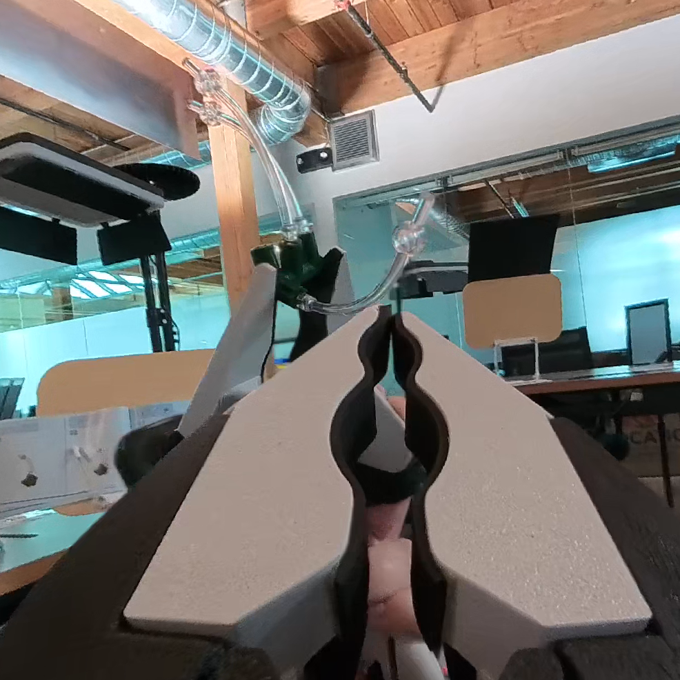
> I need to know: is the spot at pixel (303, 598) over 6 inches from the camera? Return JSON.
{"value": false}
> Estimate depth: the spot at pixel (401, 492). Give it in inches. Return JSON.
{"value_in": 8.2}
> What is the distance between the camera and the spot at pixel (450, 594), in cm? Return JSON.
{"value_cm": 6.7}
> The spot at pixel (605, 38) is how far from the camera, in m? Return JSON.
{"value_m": 3.726}
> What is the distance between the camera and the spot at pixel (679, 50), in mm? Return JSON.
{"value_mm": 3517}
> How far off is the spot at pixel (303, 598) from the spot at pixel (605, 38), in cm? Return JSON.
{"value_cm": 459.9}
